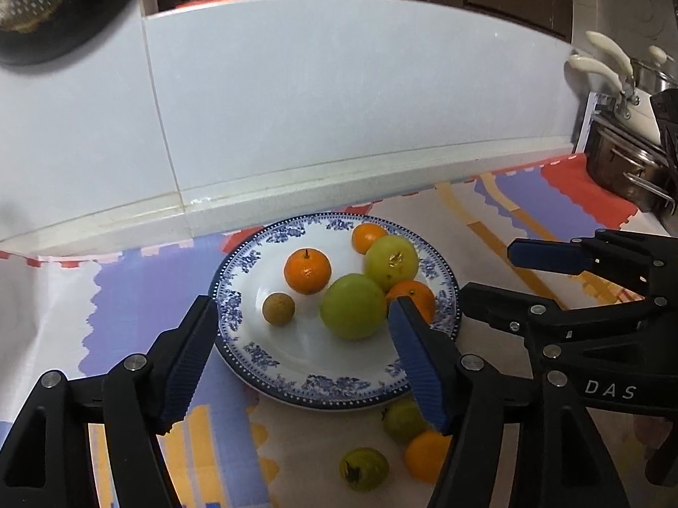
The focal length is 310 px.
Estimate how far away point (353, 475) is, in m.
0.133
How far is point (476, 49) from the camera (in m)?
0.316
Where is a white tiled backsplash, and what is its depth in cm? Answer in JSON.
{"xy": [307, 103], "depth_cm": 30.8}
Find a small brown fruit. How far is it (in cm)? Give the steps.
Pixel: (278, 309)
Opposite edges: (261, 309), (295, 309)
Size in the image = 295 - 261 = 34 px
True size ≈ 2.7 cm
Distance from the camera = focal length × true size / size in the image = 310 × 2.7 / 34 = 24.6 cm
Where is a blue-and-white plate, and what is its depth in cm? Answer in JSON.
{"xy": [256, 356], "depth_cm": 21.7}
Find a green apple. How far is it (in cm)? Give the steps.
Pixel: (353, 306)
Opposite edges: (331, 331), (377, 285)
Size in the image = √((377 - 331)² + (331 - 285)²) = 65 px
True size ≈ 4.8 cm
Distance from the camera = focal length × true size / size in the image = 310 × 4.8 / 65 = 22.9 cm
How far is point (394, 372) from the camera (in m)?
0.199
